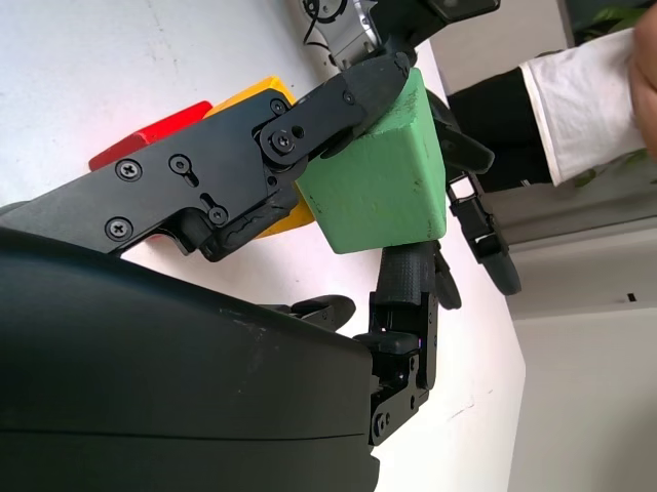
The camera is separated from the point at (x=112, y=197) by 6.8 centimeters.
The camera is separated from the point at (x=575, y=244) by 174.5 centimeters.
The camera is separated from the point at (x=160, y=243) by 21.8 centimeters.
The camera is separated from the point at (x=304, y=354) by 7.9 centimeters.
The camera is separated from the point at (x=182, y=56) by 25.2 centimeters.
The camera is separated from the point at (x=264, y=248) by 28.3 centimeters.
